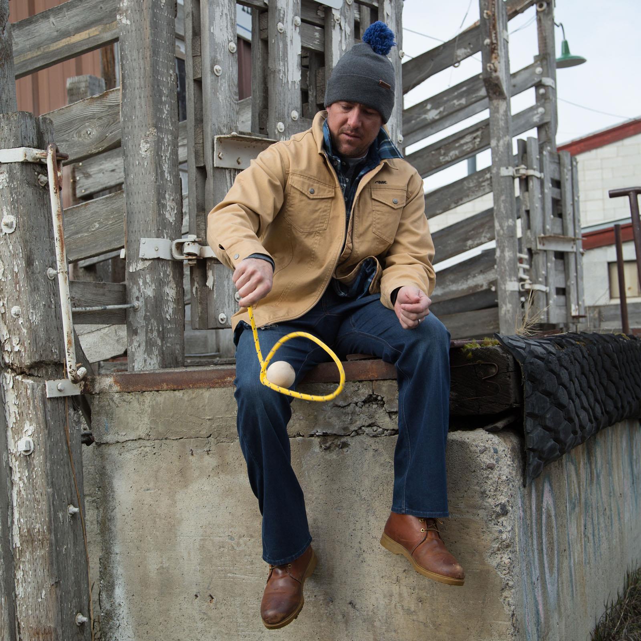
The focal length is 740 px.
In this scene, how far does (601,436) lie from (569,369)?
856 millimetres

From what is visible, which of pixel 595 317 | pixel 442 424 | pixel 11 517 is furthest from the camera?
pixel 595 317

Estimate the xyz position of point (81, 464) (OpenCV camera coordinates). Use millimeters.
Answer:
(-960, 581, 2957)

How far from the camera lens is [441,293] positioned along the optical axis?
7.17 metres

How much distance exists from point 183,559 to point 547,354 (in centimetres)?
161

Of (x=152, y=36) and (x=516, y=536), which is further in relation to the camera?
(x=152, y=36)

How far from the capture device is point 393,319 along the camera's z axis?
258 cm

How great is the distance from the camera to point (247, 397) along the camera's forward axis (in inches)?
93.9

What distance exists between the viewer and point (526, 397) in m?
2.58

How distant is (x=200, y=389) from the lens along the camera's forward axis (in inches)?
114

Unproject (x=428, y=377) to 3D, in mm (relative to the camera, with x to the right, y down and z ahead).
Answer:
(349, 183, 2377)

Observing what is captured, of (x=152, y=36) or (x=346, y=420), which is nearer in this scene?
(x=346, y=420)

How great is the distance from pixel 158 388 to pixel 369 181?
1.17m

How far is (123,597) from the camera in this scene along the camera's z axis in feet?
9.76

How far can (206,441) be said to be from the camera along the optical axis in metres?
2.90

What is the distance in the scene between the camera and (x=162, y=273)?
10.8 ft

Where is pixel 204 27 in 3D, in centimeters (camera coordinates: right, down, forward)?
(-54, -135, 339)

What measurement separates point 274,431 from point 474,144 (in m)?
5.33

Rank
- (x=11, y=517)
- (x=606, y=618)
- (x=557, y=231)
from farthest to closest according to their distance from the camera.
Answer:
(x=557, y=231)
(x=606, y=618)
(x=11, y=517)

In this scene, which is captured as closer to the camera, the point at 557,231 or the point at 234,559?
the point at 234,559

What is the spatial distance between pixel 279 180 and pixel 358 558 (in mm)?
1403

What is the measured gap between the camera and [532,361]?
8.56ft

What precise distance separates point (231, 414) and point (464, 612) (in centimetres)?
110
